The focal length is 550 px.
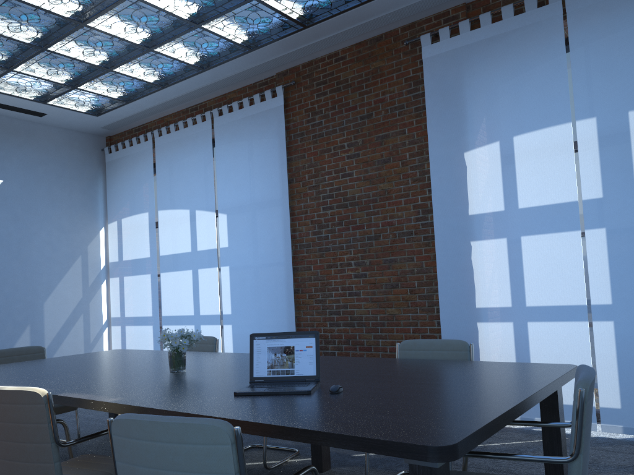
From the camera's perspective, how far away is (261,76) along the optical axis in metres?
6.81

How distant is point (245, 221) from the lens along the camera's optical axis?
6.91 metres

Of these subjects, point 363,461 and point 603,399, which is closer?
point 363,461

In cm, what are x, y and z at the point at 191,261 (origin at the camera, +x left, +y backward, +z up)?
(173, -753, -3)

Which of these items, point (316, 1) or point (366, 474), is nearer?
point (366, 474)

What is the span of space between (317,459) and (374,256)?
2.47m

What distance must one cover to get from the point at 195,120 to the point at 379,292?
12.4 ft

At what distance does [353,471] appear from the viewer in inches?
155

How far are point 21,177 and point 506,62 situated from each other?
6616 mm

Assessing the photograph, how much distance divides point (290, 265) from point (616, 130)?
3574 mm

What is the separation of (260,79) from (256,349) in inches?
189

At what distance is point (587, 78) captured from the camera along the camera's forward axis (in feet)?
14.9

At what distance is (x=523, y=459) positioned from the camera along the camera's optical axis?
6.80 ft

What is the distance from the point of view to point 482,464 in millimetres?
3936

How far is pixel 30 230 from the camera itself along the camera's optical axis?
787 centimetres

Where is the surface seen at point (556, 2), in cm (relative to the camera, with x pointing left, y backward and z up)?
(-206, -471, 221)

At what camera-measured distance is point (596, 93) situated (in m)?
4.51

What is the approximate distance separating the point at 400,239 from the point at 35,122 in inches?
229

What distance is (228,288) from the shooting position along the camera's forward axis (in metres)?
7.09

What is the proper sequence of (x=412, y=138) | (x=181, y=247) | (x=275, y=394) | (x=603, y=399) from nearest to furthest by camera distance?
(x=275, y=394) → (x=603, y=399) → (x=412, y=138) → (x=181, y=247)

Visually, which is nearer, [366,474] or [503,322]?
[366,474]

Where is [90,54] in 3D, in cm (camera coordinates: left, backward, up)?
(247, -597, 224)

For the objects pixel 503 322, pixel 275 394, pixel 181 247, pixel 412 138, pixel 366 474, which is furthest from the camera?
pixel 181 247
